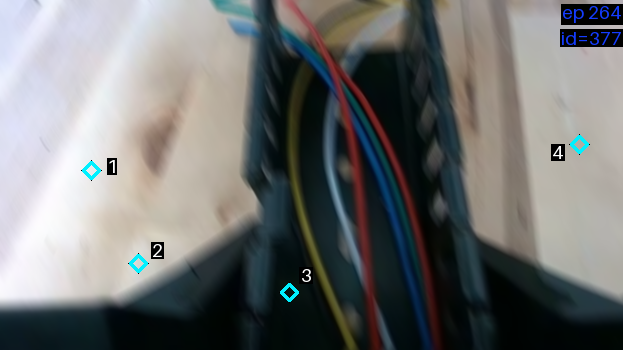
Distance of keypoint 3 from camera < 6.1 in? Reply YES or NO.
YES
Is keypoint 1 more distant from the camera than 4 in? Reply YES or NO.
YES
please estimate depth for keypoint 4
4.6 in
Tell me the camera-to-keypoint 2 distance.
4.6 in
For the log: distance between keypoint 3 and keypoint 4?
4.3 in
